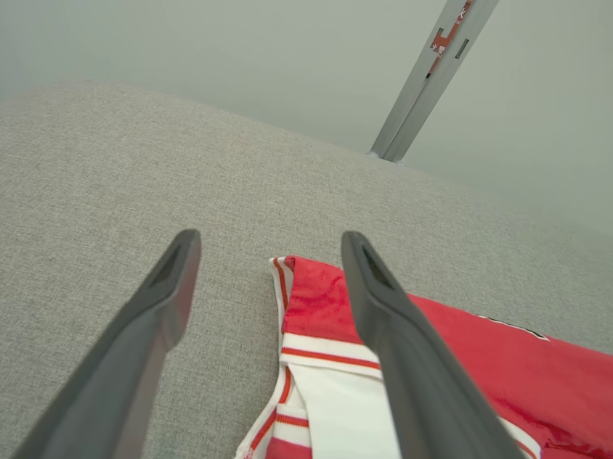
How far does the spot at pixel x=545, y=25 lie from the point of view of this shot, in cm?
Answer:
63.5 centimeters from the camera.
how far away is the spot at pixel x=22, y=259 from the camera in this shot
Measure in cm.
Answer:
20.1 centimeters.
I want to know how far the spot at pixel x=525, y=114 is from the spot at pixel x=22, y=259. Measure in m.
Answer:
Roughly 0.844 meters.
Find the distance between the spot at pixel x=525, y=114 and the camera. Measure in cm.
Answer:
Approximately 73.6 centimeters.
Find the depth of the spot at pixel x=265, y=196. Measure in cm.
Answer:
It's roughly 32.2 centimeters from the lens.
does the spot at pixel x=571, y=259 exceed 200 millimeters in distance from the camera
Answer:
yes
